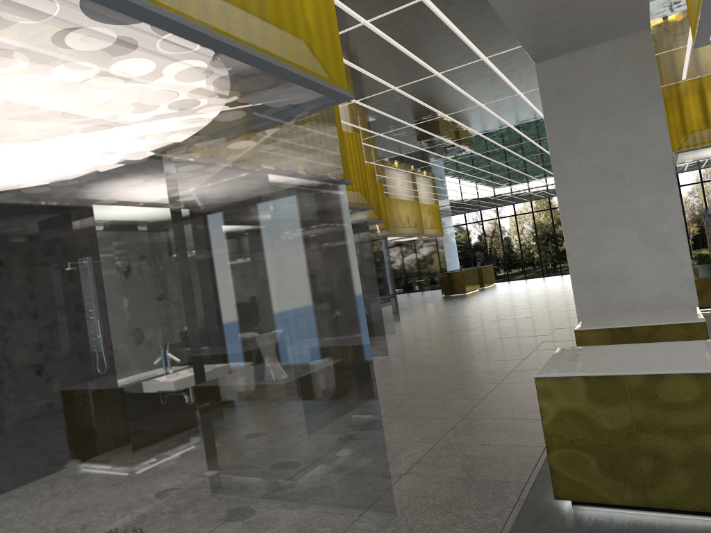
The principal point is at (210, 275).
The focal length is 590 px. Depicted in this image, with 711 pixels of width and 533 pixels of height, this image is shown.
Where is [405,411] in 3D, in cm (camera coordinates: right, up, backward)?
(302, -212, -925)

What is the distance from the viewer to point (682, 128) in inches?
597

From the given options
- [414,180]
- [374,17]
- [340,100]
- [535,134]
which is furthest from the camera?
[414,180]

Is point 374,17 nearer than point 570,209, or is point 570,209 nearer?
point 374,17

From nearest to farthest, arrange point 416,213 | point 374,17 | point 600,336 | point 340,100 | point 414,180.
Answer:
1. point 340,100
2. point 600,336
3. point 374,17
4. point 414,180
5. point 416,213

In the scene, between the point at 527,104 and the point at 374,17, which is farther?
the point at 527,104

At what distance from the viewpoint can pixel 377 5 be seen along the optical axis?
8269 millimetres

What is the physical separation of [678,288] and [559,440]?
619 centimetres

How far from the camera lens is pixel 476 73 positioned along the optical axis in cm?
1201

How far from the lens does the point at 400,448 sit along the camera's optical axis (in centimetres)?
736

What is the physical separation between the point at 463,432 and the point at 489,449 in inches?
33.2

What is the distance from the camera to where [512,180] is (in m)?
30.5

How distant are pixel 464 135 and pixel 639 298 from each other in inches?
375

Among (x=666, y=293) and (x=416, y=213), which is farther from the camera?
(x=416, y=213)

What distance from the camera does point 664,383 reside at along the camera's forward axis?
4512 millimetres

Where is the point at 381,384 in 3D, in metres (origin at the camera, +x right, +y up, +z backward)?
(3.34, -2.16, -11.68)

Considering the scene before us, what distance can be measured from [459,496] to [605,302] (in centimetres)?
612

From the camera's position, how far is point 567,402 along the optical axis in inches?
193

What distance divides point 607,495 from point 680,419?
0.84m

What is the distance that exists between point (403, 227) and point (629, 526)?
27.9 meters

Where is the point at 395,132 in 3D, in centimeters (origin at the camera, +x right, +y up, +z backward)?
(501, 390, -1611)

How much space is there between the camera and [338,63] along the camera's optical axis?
18.0ft

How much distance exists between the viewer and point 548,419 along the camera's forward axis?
5.00 metres
